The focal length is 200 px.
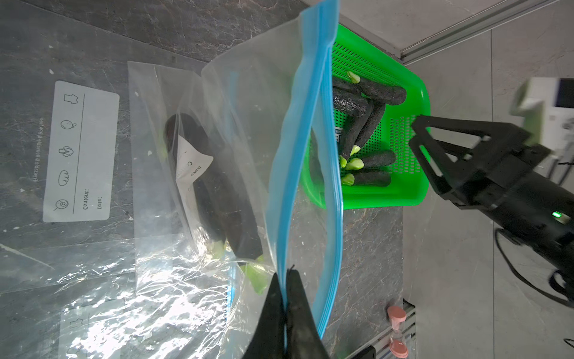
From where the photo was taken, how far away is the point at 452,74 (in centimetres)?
56.1

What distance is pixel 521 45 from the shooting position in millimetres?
455

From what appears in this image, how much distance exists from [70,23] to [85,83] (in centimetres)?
5.9

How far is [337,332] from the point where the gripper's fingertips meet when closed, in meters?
0.453

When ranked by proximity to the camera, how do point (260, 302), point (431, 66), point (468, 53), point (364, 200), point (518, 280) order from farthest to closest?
1. point (431, 66)
2. point (468, 53)
3. point (518, 280)
4. point (364, 200)
5. point (260, 302)

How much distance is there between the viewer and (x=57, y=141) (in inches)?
8.32

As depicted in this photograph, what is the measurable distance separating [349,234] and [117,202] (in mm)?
423

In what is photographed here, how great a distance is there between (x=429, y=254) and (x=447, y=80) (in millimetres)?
479

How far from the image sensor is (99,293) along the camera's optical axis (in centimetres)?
22.9

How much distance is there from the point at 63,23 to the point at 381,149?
0.582 metres

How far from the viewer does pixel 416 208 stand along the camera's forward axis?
24.70 inches

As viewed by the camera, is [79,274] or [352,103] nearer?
[79,274]

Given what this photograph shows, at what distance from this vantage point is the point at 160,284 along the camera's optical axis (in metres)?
0.261

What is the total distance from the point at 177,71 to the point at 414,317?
85.8cm

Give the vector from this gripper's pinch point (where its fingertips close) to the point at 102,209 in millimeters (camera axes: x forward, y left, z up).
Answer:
(136, 212, 9)

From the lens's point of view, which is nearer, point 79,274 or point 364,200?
point 79,274

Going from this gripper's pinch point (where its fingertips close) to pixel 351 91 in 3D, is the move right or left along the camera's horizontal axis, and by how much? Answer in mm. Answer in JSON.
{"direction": "right", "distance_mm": 134}

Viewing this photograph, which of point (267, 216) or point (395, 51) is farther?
point (395, 51)

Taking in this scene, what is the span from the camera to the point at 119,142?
0.239 meters

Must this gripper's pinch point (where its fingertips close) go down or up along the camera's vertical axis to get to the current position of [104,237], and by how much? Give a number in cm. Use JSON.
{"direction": "down", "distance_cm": 2.1}

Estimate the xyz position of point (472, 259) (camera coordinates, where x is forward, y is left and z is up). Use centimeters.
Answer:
(52.0, -48.4, -21.4)

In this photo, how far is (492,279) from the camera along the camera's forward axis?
1.604 ft

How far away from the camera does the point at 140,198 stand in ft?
0.820

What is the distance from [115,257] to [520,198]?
0.420 m

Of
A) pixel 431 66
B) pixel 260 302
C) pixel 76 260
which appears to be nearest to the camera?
pixel 76 260

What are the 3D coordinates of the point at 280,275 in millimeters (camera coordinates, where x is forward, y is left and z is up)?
(81, 2, -39)

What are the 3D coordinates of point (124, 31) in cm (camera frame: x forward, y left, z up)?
(24.3, 19.6, 15.9)
